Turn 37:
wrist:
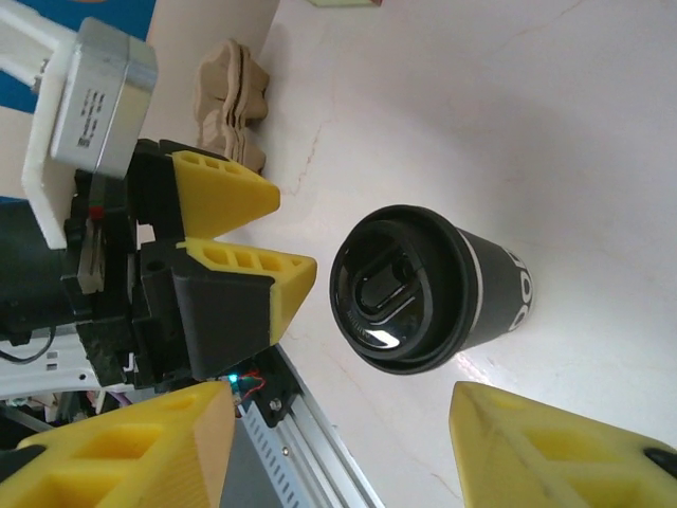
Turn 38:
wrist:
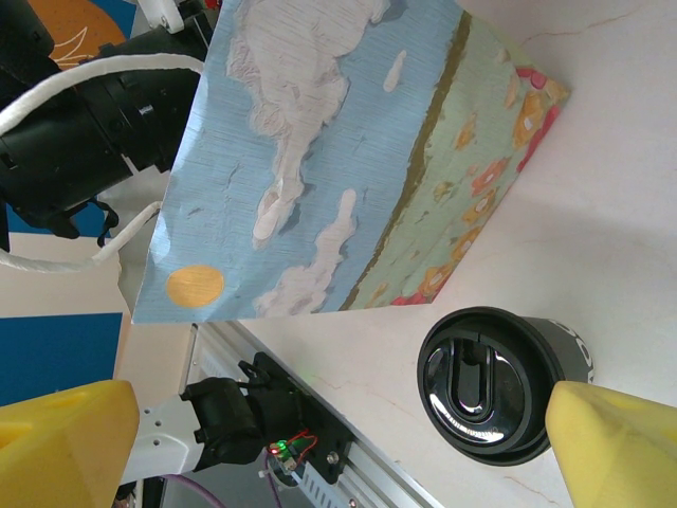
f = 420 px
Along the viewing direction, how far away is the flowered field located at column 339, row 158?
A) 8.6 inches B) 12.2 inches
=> A) 8.6 inches
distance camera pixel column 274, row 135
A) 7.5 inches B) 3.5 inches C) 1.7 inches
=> A) 7.5 inches
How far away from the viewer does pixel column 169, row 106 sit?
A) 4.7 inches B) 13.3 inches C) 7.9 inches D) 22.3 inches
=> C) 7.9 inches
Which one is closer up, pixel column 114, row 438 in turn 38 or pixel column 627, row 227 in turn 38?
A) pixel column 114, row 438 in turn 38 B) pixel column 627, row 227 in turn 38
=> A) pixel column 114, row 438 in turn 38
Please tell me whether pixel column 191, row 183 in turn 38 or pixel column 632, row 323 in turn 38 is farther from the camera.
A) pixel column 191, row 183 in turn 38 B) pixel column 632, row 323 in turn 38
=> B) pixel column 632, row 323 in turn 38
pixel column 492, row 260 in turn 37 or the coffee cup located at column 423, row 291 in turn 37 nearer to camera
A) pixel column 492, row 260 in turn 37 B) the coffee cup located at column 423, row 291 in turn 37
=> B) the coffee cup located at column 423, row 291 in turn 37
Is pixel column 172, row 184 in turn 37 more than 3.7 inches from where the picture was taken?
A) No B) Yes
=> B) Yes
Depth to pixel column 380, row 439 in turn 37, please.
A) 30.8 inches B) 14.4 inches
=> B) 14.4 inches
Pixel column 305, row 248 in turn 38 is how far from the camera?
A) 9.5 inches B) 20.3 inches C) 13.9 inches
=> A) 9.5 inches
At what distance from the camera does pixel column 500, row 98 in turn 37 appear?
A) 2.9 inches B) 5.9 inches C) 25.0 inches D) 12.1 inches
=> D) 12.1 inches
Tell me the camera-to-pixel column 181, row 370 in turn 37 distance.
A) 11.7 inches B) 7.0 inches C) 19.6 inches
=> B) 7.0 inches
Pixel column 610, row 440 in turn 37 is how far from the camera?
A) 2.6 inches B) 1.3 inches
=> A) 2.6 inches
